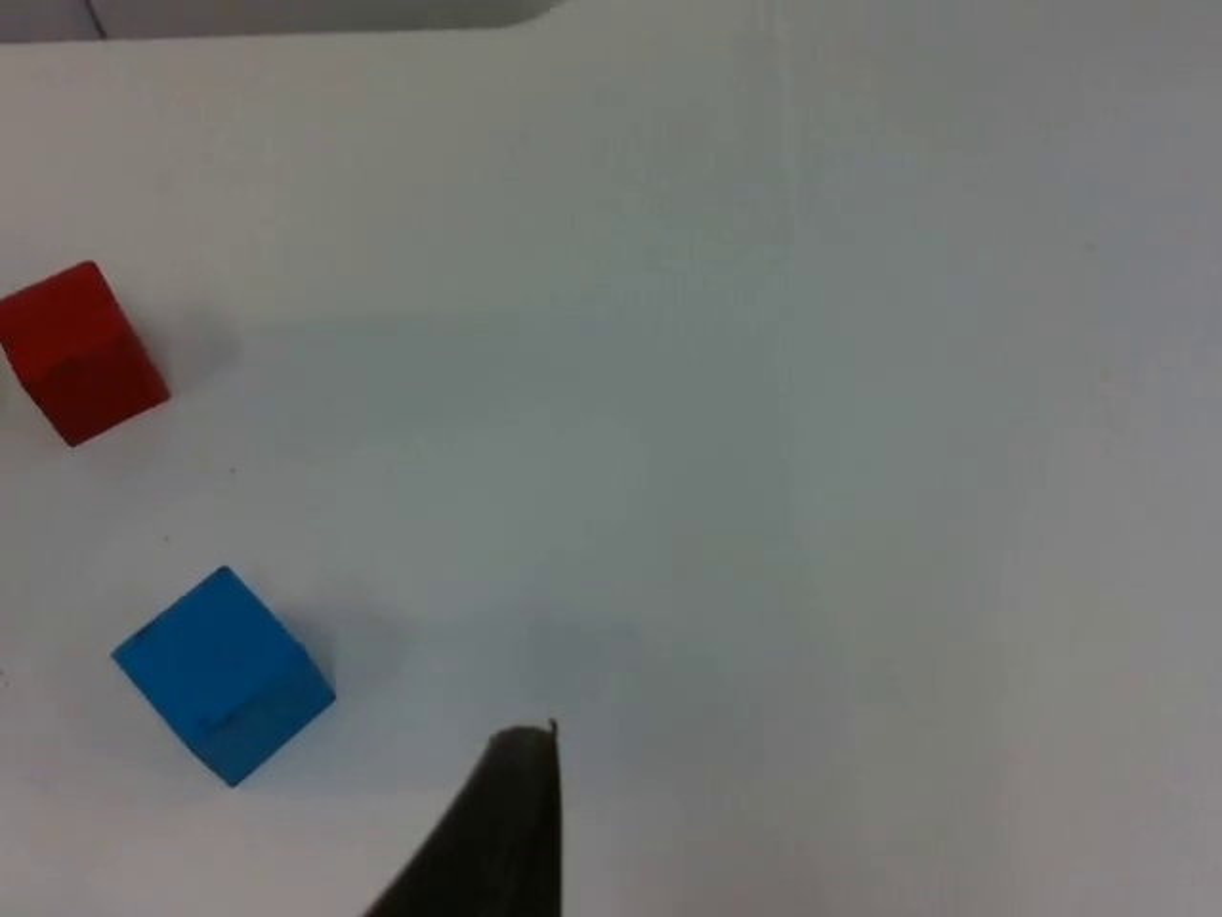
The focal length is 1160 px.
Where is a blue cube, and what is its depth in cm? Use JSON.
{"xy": [218, 667], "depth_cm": 40.9}
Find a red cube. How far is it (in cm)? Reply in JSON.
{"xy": [79, 358], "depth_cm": 48.4}
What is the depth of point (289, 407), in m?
0.528
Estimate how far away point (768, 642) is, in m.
0.462
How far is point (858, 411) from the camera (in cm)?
51.8
